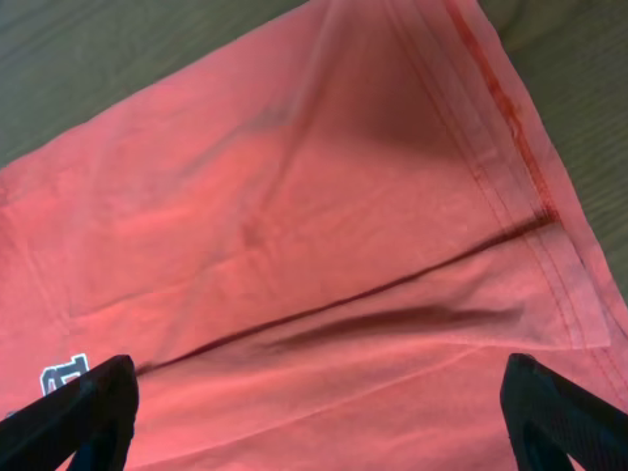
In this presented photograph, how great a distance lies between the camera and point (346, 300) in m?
0.27

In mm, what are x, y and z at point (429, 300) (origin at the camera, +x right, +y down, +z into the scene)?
(68, 38, 249)

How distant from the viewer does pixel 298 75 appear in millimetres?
283

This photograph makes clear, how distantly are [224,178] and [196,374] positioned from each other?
13.6cm

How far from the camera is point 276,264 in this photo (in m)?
0.28

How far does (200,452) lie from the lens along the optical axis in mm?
285

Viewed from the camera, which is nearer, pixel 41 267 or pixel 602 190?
pixel 602 190

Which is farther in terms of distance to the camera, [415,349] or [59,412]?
[415,349]

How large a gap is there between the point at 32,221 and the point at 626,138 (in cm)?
41.3

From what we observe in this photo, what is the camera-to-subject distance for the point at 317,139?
276 millimetres

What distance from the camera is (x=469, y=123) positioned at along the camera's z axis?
250 mm

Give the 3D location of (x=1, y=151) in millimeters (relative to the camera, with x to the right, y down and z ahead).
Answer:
(-262, -71, 355)

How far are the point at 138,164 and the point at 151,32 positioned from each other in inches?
4.00

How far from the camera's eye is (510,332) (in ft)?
0.77

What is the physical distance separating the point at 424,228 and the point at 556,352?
9.8 cm

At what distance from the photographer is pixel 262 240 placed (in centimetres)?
28.3

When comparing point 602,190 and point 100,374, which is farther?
point 602,190
